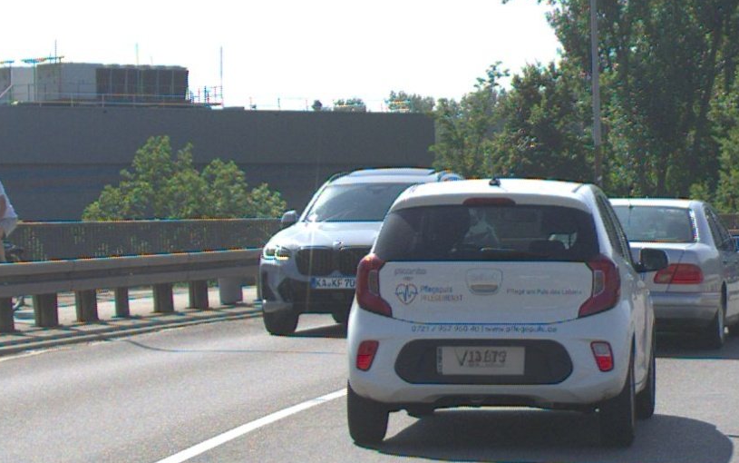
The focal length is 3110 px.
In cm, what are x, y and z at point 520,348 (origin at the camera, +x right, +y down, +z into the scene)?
(80, 61, 1642)

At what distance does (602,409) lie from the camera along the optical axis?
653 inches

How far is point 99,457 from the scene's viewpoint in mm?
15955

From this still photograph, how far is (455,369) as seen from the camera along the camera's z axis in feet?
54.0

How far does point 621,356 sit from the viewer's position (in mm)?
16409

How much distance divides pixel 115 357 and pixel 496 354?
9231 millimetres

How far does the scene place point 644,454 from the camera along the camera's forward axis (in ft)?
53.9

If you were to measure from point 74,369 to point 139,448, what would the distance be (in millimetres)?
7474

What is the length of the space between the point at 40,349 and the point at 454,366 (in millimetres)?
10462

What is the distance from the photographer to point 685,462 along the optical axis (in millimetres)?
16188

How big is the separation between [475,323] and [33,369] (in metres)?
8.01

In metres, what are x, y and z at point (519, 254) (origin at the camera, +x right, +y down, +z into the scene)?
(0.79, 0.12, 16.51)

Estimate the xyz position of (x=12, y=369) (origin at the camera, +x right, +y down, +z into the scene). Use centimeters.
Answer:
(-273, 105, 2381)

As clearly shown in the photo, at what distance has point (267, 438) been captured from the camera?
1715 cm

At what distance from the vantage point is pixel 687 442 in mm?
17267

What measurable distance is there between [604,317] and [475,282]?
0.71 meters

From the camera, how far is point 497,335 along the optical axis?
53.9ft
